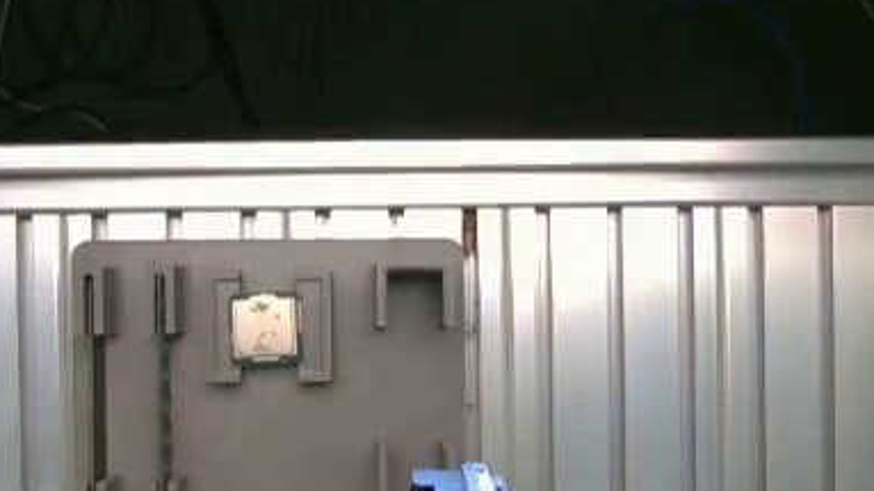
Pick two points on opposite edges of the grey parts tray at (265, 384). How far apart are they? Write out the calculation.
True size ≈ 19.8 cm
Edges: (79, 451), (460, 444)
Apparent size = √((460 - 79)² + (451 - 444)²) = 381 px
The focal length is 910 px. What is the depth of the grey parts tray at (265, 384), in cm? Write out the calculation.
Depth = focal length × true size / apparent size = 910 × 19.8 / 381 = 47.3 cm
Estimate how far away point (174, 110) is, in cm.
131.3
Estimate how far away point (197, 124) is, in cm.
131.5
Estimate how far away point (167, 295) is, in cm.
45.8
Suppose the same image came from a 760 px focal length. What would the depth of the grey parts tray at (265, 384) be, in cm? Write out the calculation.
Depth = focal length × true size / apparent size = 760 × 19.8 / 381 = 39.5 cm
